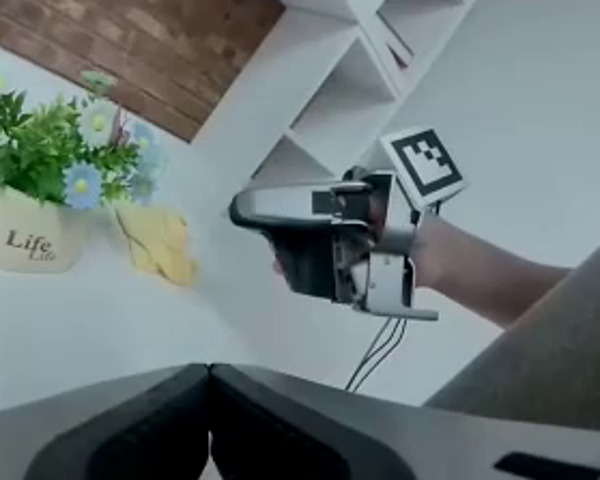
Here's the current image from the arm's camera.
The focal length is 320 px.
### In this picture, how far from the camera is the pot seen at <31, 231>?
20.4cm.

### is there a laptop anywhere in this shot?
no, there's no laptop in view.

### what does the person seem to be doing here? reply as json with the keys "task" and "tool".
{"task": "seems to be handling or tidying a yellow cloth-like item on a white surface", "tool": "hand-held gripper"}

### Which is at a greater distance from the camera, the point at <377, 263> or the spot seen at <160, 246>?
The spot seen at <160, 246>.

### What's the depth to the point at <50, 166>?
18.7cm.

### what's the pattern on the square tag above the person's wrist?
it's a blocky black and white pattern, like a fiducial marker.

